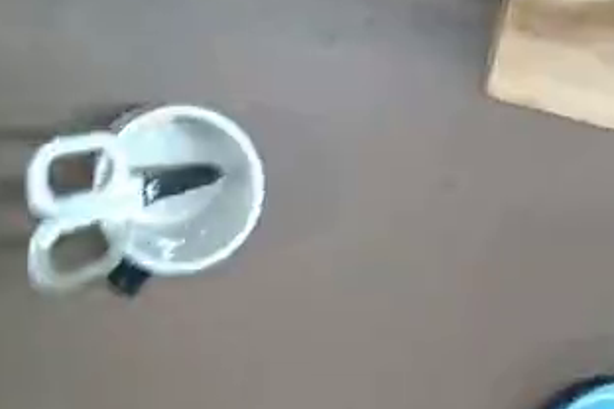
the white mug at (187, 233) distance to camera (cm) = 48.6
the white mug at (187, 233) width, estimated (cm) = 9.3
